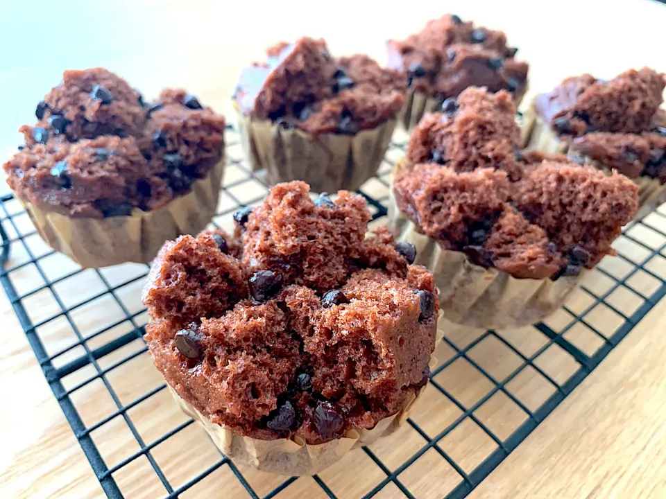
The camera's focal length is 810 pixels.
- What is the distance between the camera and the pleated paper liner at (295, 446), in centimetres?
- 18.5 centimetres.
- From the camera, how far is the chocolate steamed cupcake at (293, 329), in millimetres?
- 196 millimetres.
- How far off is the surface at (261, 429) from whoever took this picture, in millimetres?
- 184 millimetres.
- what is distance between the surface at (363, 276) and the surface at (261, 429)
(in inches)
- 1.8 inches.
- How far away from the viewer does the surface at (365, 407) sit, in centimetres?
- 18.9 centimetres.
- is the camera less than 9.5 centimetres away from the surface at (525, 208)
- No.
